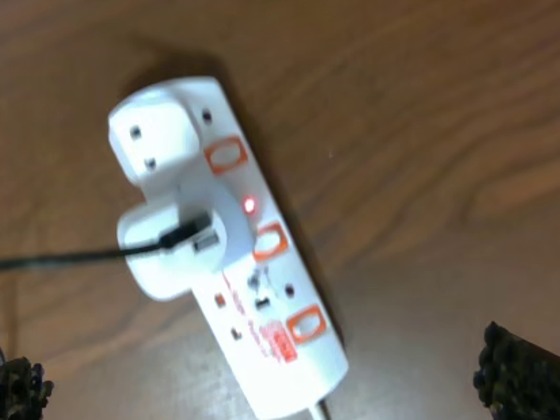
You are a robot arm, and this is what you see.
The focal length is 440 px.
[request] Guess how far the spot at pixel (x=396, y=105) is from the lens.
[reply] 10.4in
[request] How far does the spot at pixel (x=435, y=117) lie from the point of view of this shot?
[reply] 10.4in
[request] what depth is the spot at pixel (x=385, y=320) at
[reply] 11.1in
